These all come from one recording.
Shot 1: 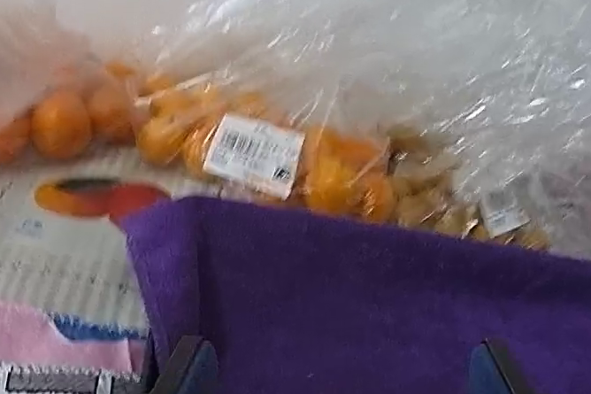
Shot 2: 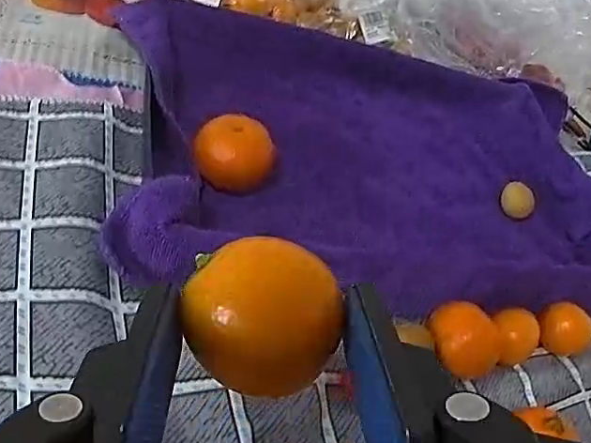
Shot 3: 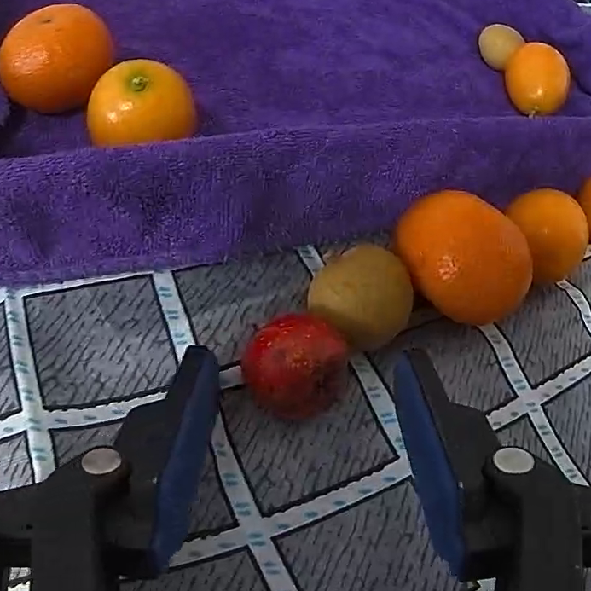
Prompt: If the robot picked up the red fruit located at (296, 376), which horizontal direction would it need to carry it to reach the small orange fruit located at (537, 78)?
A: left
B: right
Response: B

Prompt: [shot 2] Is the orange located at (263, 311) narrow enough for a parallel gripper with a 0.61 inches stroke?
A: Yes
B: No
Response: B

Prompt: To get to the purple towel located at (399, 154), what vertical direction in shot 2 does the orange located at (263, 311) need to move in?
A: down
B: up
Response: B

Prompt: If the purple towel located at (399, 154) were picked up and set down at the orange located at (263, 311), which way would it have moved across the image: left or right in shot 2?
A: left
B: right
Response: A

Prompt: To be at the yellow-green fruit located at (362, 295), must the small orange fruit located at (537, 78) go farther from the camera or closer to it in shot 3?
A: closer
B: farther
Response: A

